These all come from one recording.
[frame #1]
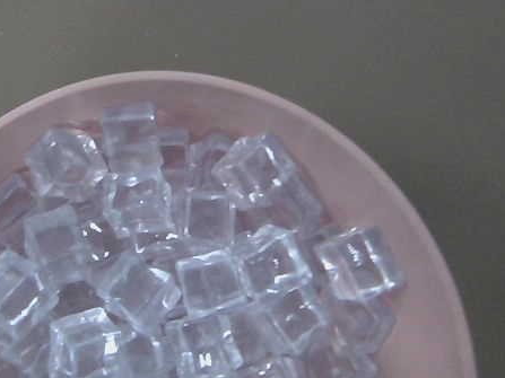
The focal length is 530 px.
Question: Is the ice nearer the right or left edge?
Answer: right

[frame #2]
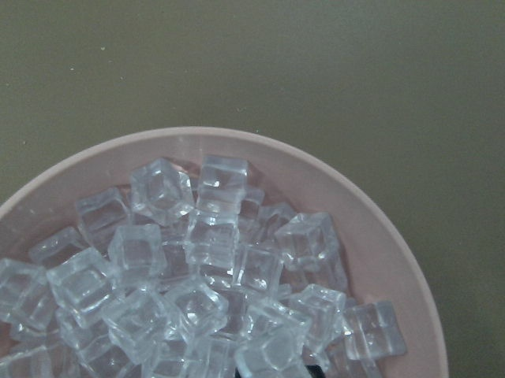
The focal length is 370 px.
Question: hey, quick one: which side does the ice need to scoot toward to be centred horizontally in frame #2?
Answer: right

